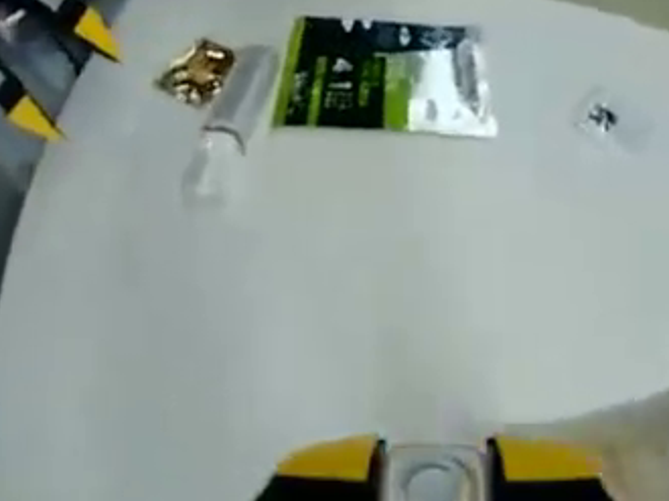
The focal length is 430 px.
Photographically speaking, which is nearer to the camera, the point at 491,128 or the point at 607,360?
the point at 607,360

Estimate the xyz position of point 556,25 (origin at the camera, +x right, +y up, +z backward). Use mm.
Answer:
(202, 222, -328)

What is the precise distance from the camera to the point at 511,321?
0.229 meters

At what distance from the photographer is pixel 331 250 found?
25.1 centimetres

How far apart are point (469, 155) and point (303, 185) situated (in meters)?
0.113

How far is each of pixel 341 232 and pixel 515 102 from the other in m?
0.170

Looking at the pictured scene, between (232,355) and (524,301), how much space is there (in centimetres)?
17.3

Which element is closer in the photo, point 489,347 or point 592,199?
point 489,347

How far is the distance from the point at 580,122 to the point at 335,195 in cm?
20.1

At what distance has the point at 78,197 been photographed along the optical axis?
277 millimetres

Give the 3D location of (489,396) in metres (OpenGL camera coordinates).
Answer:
(0.083, -0.082, -0.214)

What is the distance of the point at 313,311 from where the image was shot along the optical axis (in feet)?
0.782

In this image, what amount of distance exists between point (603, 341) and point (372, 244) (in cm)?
15.6

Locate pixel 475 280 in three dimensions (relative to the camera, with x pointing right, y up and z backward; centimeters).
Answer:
(8.2, -1.8, -23.9)

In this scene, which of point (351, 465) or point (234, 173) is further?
point (234, 173)

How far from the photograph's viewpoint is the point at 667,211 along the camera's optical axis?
0.250m

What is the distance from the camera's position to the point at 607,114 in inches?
11.19

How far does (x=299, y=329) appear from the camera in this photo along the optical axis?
23.5 cm

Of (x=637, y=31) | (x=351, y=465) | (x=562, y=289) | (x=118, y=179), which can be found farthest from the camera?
(x=637, y=31)

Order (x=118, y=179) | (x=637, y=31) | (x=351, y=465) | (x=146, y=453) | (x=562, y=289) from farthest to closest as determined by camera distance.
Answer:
(x=637, y=31)
(x=118, y=179)
(x=562, y=289)
(x=146, y=453)
(x=351, y=465)

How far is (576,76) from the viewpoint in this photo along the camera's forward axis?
0.987ft

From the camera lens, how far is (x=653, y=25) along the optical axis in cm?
149.9

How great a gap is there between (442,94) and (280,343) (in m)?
0.205
